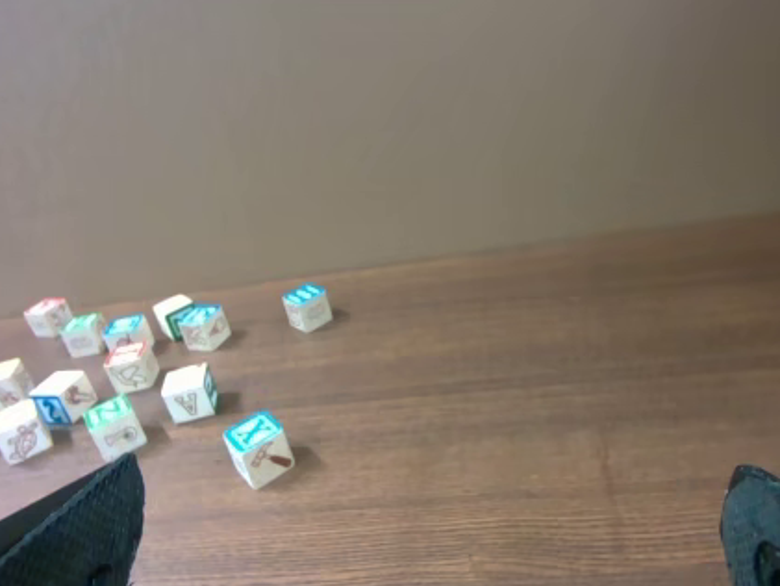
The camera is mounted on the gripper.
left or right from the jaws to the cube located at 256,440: Left
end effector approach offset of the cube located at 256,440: 214 mm
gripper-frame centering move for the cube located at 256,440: Left 108 mm / down 170 mm
